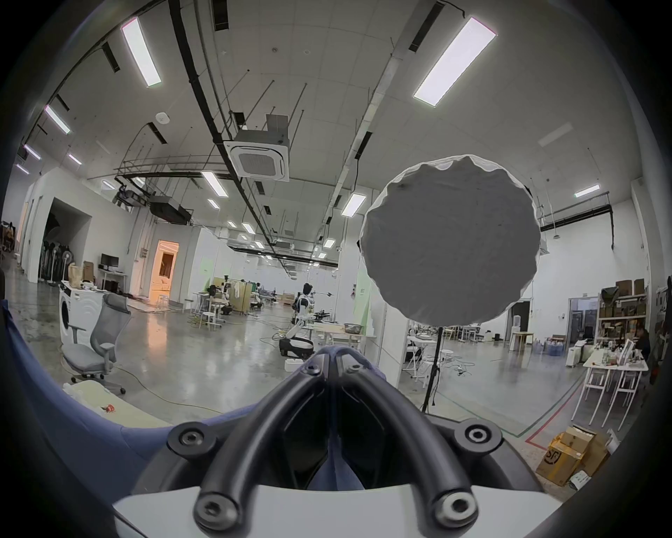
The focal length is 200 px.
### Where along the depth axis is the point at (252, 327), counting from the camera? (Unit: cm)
552.4 centimeters.

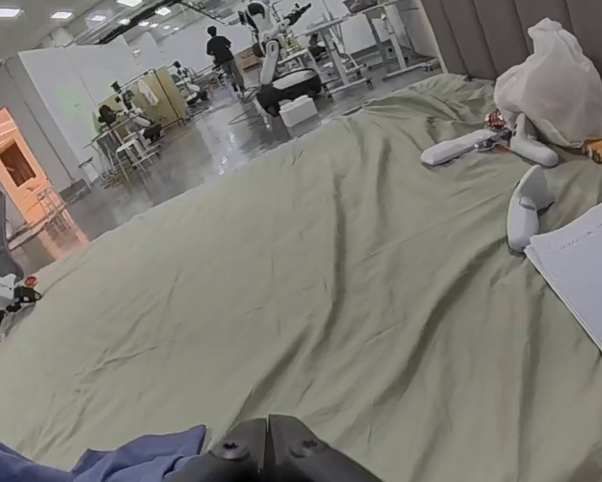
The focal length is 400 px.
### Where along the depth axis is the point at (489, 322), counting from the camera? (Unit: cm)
35.7 centimeters.

